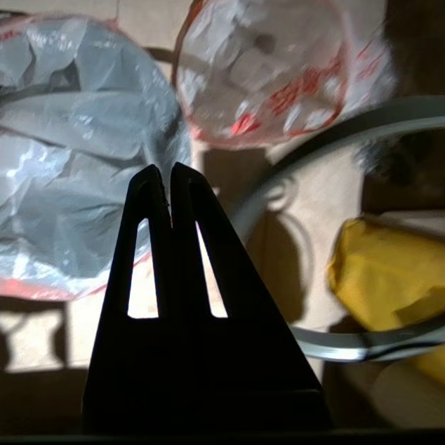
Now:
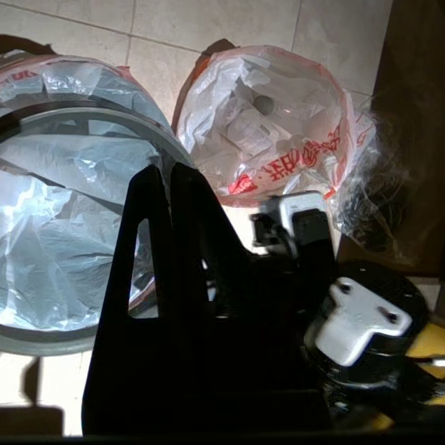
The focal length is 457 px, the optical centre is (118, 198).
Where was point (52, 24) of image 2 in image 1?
out of view
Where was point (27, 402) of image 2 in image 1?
[58, 364]
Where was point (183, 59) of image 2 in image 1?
[177, 5]
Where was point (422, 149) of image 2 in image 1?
[443, 73]
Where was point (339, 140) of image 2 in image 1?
[341, 63]
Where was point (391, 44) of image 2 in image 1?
out of view
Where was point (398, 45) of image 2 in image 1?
out of view
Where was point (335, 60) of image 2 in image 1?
out of view
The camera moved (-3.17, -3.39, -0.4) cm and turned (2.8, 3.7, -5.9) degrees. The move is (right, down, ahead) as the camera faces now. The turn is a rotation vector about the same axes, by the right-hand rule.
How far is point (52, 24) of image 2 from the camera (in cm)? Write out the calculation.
Match in image 1: out of view, so can't triangulate
Depth ≈ 67.3 cm
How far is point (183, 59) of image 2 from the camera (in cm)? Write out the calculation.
Match in image 1: (177, 5)
Lens distortion: small
With the camera's turn undone = (177, 5) rotated by (-2.8, -3.7, 5.9) degrees = (164, 37)
Shift in y = 37 - 59 = -22 px
Pixels from centre = 37 - 198 = -161 px
Depth = (focal length × move down - pixels from centre × move ahead) / shift = (457 × (-3.39) - (-161) × (-0.4)) / (-22) = (-1549.23 - 64.4) / (-22) = -1613.63 / (-22) = 73.3 cm
